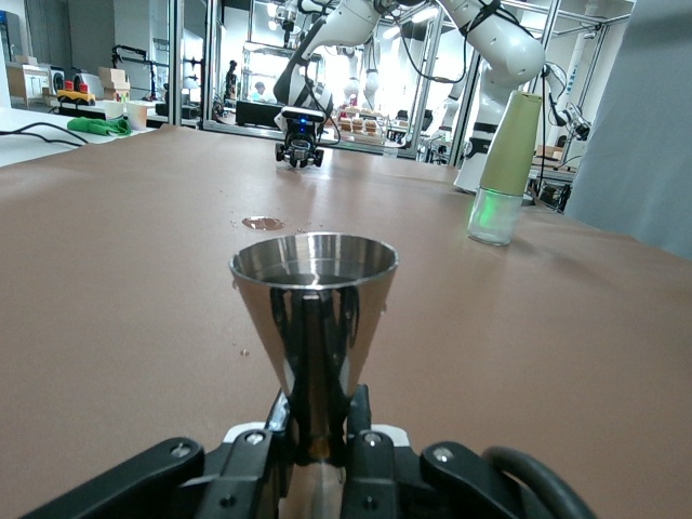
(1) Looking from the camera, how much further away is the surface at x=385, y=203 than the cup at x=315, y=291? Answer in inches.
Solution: About 30.1 inches
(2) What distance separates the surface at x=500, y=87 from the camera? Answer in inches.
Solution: About 43.2 inches
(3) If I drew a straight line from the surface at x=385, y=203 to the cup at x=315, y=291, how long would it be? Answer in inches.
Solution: About 30.8 inches
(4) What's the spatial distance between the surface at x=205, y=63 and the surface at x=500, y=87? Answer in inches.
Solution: About 63.1 inches
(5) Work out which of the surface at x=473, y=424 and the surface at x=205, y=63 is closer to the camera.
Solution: The surface at x=473, y=424
